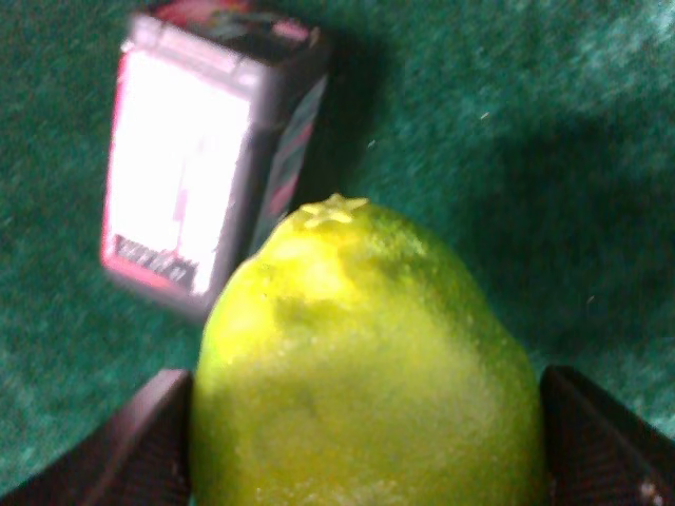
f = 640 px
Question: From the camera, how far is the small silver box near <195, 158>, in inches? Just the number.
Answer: 6.1

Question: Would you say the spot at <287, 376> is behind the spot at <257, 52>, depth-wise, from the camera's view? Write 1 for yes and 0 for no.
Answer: 0

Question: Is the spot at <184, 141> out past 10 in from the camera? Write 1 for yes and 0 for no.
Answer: 0

